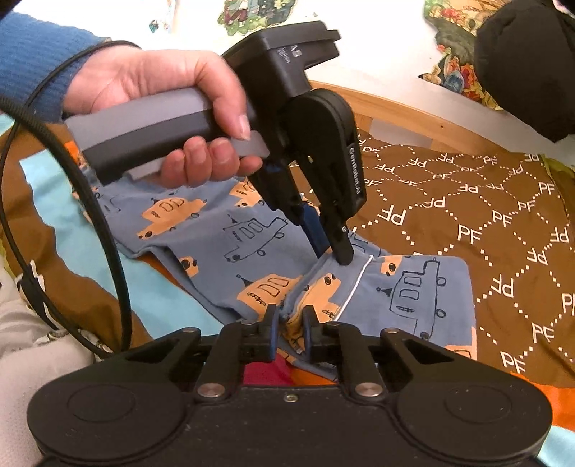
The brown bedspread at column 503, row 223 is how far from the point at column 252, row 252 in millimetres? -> 312mm
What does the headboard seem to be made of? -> Light brown wood
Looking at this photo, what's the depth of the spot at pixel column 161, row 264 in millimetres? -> 196mm
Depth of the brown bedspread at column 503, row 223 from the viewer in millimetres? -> 266mm
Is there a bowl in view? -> No, there is no bowl in view.
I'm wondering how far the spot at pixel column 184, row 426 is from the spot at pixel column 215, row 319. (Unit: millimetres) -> 130mm
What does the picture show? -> A black gripper is near a bunched piece of grey patterned fabric on a bed, while a hand holds another black gripper device above it.
